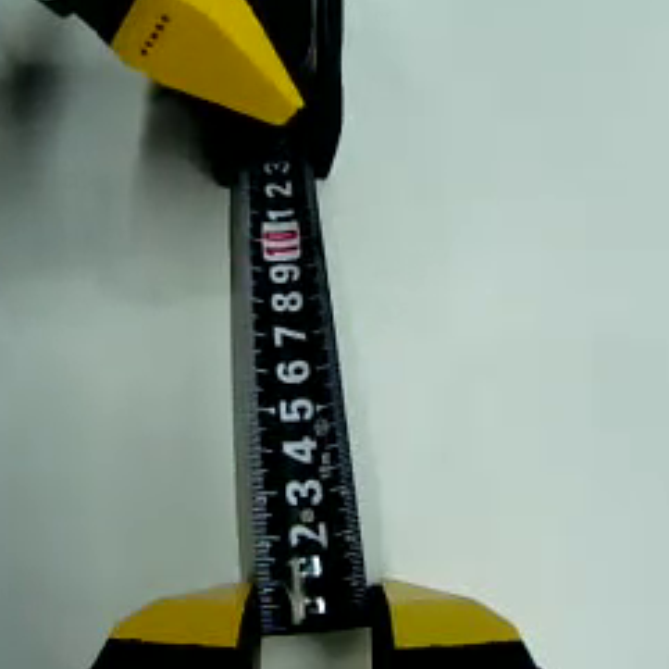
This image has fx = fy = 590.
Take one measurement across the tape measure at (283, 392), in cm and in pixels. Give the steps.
True size ~ 2.3 cm
Endpoints: (244, 396), (340, 387)
Apparent size = sqrt((340 - 244)**2 + (396 - 387)**2) = 96 px
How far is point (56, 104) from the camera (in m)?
0.213
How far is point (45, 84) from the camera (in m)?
0.221
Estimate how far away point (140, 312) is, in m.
0.163
